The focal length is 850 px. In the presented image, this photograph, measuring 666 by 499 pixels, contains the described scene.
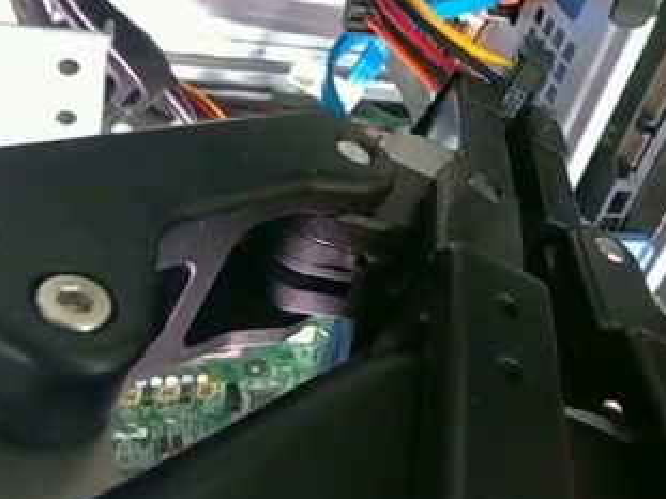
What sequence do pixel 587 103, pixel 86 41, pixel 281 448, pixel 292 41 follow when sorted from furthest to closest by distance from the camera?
pixel 292 41
pixel 587 103
pixel 86 41
pixel 281 448

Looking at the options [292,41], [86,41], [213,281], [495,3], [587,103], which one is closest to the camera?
[213,281]

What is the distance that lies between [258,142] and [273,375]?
0.354 m

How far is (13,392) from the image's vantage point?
0.238ft

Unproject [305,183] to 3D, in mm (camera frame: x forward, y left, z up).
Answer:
(108, 3, 8)

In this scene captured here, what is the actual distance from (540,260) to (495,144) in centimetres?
2.2

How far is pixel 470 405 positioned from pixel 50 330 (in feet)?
0.120

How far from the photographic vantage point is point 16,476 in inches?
2.87

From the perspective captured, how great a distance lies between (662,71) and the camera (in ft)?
0.636

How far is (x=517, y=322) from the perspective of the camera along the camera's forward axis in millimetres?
92

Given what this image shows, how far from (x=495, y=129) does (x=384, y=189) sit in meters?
0.036

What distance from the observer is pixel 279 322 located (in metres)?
0.113

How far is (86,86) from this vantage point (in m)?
0.149

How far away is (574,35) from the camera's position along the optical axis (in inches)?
8.35

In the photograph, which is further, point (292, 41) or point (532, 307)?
point (292, 41)

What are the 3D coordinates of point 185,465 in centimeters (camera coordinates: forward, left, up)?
(7.2, 1.2, -1.7)

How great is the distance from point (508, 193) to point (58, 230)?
0.231 ft

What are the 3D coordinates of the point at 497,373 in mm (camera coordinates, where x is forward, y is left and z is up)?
(84, -16, -12)

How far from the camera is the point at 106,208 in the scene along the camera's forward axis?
0.288 ft

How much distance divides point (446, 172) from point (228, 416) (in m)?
0.363

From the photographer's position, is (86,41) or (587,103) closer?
(86,41)

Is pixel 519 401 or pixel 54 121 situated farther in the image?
pixel 54 121

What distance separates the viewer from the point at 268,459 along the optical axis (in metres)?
0.075
